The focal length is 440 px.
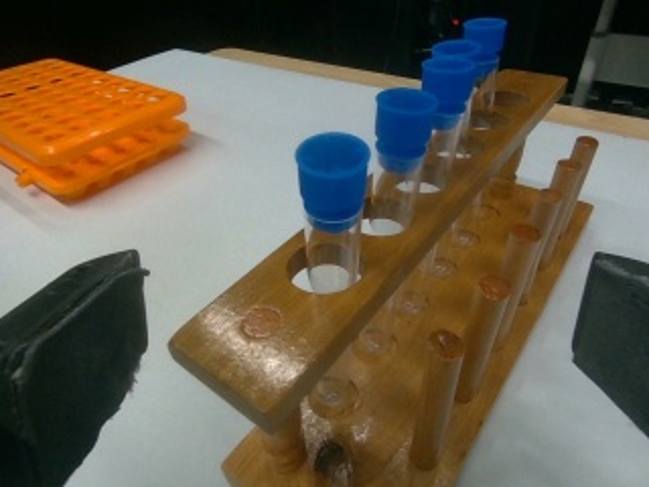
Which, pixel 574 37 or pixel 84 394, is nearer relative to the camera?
pixel 84 394

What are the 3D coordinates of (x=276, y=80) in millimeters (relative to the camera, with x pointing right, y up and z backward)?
(-57, 193, -519)

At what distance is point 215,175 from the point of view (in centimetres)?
34.7

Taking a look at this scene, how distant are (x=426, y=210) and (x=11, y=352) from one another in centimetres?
12.0

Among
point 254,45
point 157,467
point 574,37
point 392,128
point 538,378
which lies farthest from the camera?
point 574,37

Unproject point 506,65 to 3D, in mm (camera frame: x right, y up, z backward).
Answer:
(684, 670, -1671)

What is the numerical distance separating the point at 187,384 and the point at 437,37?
1963 millimetres

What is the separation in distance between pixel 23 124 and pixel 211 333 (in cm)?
32.4

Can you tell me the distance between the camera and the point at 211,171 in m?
0.35

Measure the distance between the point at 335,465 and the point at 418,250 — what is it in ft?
0.26

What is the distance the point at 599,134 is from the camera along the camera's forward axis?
1.196ft

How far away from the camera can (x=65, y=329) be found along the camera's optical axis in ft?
0.20

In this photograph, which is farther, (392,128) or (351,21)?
(351,21)

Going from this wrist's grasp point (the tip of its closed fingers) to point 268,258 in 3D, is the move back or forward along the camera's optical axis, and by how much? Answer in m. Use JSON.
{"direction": "forward", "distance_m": 0.019}

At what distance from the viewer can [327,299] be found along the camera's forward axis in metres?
0.12

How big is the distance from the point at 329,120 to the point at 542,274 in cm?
26.1

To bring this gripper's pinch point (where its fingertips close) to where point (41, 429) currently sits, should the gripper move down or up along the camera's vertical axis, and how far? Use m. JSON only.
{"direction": "down", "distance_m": 0.019}

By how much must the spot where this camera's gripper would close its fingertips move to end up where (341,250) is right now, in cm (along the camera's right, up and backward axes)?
(-0.2, 0.5, -0.1)

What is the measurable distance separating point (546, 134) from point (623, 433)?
0.27 meters

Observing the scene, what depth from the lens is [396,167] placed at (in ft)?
0.41

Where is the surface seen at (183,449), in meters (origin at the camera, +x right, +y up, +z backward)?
(-0.056, -0.082, -0.173)

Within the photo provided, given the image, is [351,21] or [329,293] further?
[351,21]

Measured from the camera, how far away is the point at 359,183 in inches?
4.08

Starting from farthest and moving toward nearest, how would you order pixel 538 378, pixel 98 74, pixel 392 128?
pixel 98 74 > pixel 538 378 > pixel 392 128

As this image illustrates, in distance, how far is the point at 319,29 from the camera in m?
1.51

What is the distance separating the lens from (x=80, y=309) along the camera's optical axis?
65 mm

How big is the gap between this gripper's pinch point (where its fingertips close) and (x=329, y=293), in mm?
10
